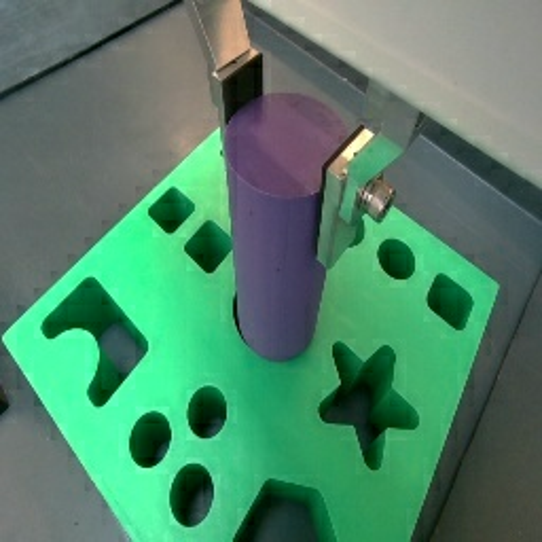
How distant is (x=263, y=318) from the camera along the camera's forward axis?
16.4cm

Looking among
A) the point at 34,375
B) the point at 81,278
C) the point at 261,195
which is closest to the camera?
the point at 261,195

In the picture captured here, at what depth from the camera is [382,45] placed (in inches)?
2.86

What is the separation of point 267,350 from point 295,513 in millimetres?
83

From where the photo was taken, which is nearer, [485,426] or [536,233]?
[485,426]

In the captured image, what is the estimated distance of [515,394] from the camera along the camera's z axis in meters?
0.234

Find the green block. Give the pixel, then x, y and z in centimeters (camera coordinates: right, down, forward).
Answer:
(138, 265), at (-8.3, -0.3, 21.6)

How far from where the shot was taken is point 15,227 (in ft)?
0.941

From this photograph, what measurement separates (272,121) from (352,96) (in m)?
0.300

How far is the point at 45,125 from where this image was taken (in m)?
0.345

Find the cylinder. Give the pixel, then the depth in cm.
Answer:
(272, 233), 12.6 cm

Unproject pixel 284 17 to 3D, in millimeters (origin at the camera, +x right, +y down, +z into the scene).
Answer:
(5, -51, 87)

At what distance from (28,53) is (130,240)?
0.280 meters

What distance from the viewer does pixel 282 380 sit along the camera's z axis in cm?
18.7

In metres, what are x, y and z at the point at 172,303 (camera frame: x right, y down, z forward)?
(-0.057, 0.015, 0.205)

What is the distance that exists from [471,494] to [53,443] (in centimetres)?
27.1

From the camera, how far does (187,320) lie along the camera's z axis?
201 mm

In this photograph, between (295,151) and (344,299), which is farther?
(344,299)

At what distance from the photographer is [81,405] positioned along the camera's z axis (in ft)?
0.579
